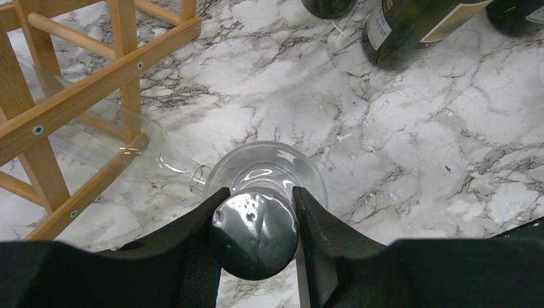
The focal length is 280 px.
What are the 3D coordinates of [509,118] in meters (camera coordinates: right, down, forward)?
(0.278, -0.046, 0.325)

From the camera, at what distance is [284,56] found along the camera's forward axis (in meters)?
0.337

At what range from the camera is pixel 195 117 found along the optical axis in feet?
1.113

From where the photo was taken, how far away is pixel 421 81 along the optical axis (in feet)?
1.082

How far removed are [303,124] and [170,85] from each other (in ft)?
0.560

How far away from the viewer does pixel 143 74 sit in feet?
1.128

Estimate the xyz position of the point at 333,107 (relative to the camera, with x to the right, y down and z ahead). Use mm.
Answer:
(71, -60, 333)

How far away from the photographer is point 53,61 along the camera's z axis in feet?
0.959

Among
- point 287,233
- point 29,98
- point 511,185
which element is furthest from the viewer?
point 511,185

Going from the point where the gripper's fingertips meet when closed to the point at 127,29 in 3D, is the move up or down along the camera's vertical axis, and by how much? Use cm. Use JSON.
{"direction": "up", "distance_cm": 12.9}

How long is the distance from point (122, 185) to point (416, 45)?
357mm

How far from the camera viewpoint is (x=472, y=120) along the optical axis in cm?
32.6

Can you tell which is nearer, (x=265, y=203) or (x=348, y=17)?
(x=265, y=203)

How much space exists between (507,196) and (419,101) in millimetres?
151

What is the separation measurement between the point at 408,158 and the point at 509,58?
0.551ft

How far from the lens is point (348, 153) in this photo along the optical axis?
0.331 meters

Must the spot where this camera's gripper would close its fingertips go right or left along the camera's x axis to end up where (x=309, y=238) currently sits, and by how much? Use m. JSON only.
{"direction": "right", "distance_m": 0.018}

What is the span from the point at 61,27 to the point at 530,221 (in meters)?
0.535

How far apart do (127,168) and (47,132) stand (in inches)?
5.15

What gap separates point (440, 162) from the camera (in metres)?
0.327

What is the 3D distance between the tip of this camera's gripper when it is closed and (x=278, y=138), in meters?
0.191

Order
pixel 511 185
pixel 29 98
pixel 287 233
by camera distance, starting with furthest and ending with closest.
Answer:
pixel 511 185 → pixel 29 98 → pixel 287 233

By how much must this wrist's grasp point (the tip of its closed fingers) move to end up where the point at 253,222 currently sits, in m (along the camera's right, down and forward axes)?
(-0.001, 0.005, -0.046)

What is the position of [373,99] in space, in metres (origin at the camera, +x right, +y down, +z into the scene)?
(0.119, -0.069, 0.331)

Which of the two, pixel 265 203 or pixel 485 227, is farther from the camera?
pixel 485 227

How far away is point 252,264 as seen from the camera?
3.99 inches
